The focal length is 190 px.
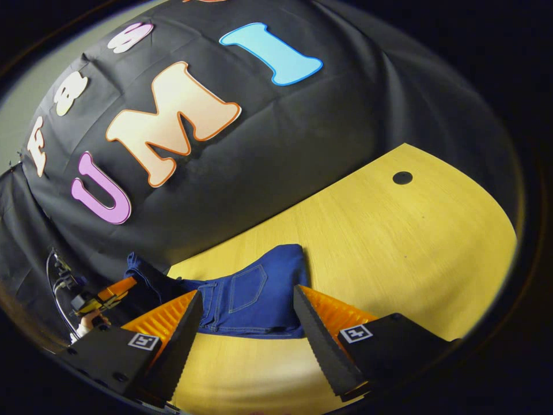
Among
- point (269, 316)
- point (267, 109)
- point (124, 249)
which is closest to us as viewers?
point (269, 316)

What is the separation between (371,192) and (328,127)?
0.774 ft

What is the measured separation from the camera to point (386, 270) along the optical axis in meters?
0.27

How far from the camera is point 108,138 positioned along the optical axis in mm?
368

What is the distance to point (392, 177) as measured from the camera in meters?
0.43

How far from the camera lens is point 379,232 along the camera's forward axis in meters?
0.34

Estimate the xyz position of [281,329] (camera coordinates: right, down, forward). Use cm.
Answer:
(2.1, 25.0, 26.8)

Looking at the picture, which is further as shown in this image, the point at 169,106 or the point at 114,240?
the point at 114,240

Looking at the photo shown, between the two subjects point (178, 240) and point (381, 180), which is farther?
point (178, 240)

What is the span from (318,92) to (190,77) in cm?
35.2

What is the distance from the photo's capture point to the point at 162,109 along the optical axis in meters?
0.38

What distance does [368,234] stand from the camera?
35.8 centimetres

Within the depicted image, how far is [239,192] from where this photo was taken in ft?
1.84

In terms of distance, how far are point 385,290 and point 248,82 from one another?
59.6 cm

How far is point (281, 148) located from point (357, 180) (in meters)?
0.25

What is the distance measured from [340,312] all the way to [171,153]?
0.56m

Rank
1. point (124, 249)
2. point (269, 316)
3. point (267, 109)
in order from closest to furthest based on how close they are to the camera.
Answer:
point (269, 316) → point (267, 109) → point (124, 249)

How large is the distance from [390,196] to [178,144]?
586 millimetres

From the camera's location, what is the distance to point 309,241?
18.04 inches

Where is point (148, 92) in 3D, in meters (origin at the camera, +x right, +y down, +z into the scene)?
(-0.342, -0.386, 0.333)

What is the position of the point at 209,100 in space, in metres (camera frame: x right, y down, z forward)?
(-0.163, -0.327, 0.393)

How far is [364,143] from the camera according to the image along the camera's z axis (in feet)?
1.67

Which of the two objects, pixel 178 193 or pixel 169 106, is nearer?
pixel 169 106
